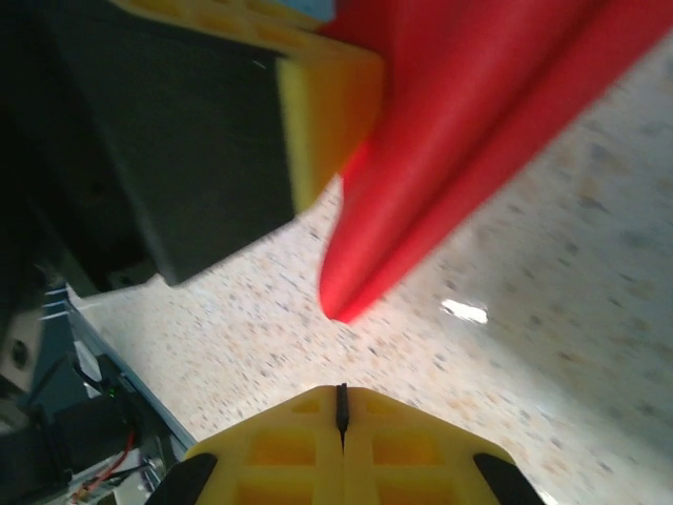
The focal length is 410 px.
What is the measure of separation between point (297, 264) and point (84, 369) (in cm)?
62.0

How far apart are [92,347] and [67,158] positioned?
1.921 feet

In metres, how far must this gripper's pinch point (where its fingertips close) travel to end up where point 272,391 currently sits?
0.110

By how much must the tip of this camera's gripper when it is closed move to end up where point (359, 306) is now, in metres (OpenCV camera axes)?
(0.005, -0.019, 0.032)

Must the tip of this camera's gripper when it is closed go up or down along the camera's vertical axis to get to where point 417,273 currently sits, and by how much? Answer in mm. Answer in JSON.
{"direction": "up", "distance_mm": 30}

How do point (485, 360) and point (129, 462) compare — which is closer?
point (485, 360)

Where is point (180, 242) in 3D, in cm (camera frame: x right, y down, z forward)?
(-3.3, -0.3, 8.5)

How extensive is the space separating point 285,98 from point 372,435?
0.197 ft

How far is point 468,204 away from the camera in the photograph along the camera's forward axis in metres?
0.093

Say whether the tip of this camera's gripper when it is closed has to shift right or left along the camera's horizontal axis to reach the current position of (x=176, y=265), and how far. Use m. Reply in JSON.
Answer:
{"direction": "left", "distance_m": 0.036}

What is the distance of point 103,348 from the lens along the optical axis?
501 millimetres

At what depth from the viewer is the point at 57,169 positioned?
7.2cm

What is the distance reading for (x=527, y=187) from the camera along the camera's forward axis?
86mm

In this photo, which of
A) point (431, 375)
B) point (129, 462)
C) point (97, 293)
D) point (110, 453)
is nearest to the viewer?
point (97, 293)

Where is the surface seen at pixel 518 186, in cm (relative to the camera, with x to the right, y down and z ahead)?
(3.9, -1.5, 8.8)

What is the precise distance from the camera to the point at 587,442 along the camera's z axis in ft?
0.294

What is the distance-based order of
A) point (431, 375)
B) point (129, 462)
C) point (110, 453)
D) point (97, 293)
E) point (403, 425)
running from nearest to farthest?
point (403, 425) → point (97, 293) → point (431, 375) → point (110, 453) → point (129, 462)

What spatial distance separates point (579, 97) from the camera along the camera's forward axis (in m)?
0.073

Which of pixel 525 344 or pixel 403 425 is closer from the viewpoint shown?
pixel 403 425

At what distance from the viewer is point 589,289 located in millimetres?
82

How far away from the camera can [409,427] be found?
0.070m

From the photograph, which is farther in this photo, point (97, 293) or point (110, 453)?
point (110, 453)

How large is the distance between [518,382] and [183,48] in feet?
0.322

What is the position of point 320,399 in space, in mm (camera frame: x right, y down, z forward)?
(-4, 28, 82)

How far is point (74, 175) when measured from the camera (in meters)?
0.074

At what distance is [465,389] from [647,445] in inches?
1.59

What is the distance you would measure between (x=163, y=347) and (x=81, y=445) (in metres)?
0.163
